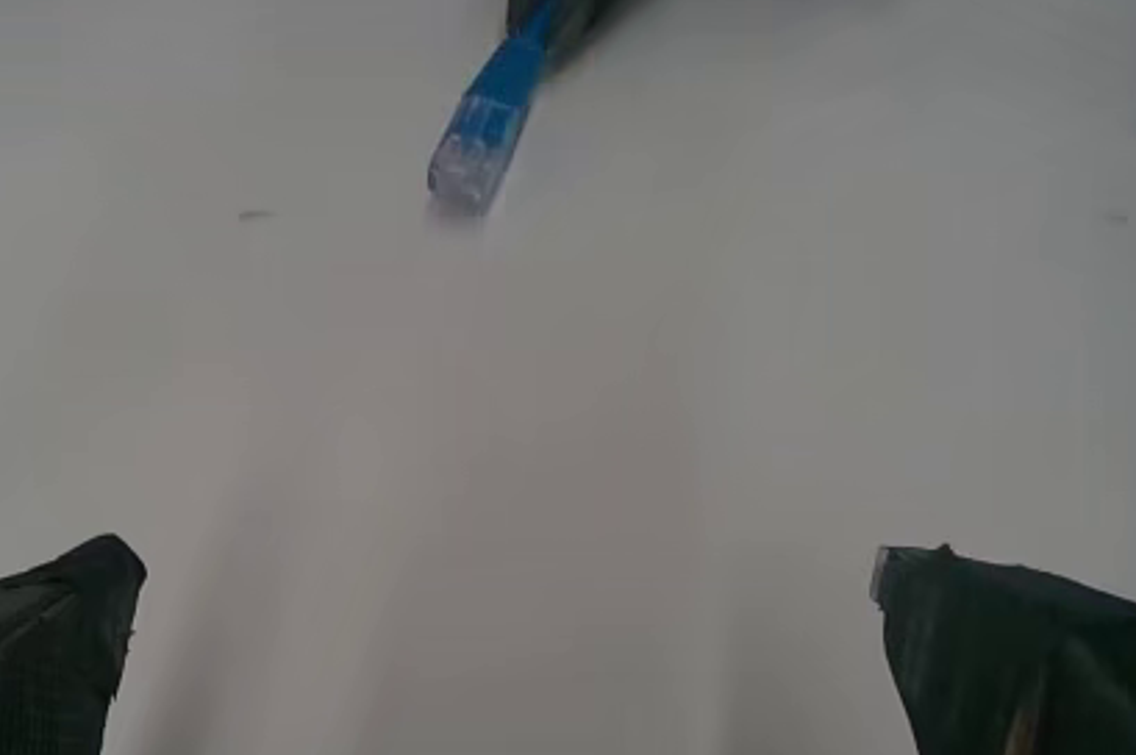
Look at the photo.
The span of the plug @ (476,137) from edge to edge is 1.3 cm.
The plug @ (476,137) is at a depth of 20.2 cm.
